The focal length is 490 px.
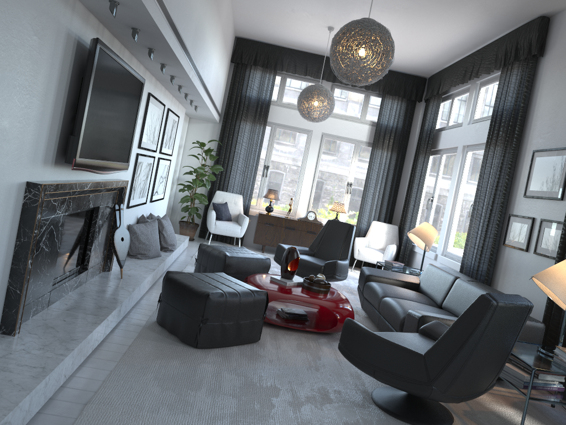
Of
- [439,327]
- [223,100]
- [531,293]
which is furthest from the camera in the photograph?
[223,100]

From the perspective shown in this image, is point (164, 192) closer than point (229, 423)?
No

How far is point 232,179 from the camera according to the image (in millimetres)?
7947

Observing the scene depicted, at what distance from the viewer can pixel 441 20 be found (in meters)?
5.58

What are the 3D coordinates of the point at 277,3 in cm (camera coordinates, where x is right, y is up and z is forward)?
(-6, 234, 604)

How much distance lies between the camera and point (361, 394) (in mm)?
2900

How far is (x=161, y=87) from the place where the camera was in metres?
4.99

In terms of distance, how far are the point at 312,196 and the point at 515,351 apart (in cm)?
529

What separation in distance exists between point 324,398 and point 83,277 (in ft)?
6.26

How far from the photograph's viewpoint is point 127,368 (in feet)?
8.72

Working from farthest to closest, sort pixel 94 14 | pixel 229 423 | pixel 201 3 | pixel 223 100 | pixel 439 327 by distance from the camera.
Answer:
pixel 223 100 > pixel 201 3 > pixel 439 327 > pixel 94 14 > pixel 229 423

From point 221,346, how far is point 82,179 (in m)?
1.42

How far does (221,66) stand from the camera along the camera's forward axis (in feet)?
21.8

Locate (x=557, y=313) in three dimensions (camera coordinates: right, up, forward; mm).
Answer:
(2146, -941, 3823)

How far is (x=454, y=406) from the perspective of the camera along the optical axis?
9.91 feet

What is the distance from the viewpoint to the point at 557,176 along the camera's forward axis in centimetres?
430

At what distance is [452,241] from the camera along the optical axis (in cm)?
633

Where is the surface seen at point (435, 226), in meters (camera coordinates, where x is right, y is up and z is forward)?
(2.18, -0.47, 7.00)

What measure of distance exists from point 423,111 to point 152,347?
21.4ft

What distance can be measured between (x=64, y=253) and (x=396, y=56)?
5692mm

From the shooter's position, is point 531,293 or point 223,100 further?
point 223,100

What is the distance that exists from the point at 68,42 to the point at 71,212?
3.57 feet

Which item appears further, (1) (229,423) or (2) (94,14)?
(2) (94,14)
